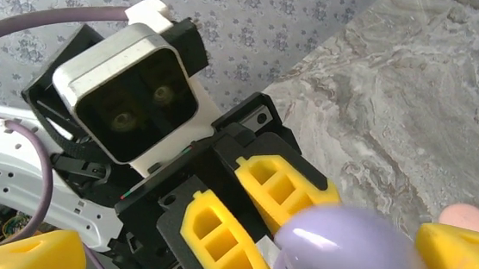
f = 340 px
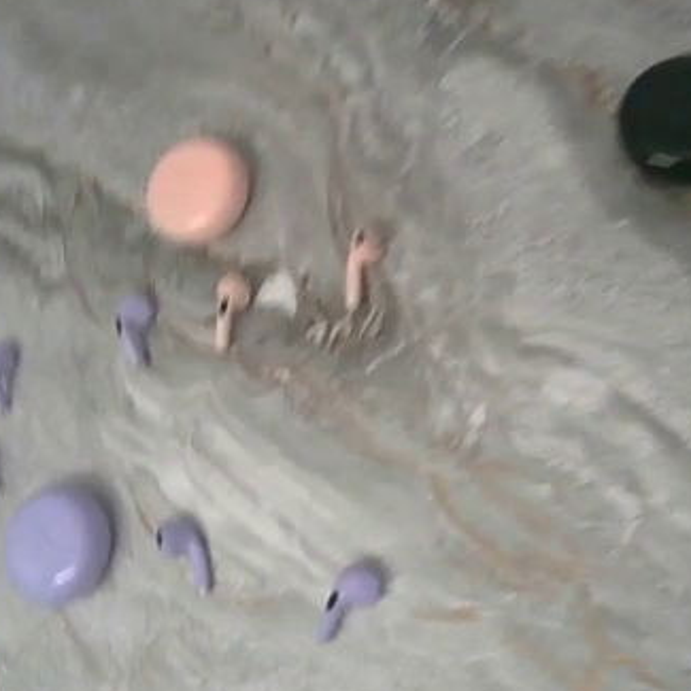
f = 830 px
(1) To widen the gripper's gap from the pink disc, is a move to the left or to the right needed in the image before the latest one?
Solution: left
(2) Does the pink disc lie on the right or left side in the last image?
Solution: left
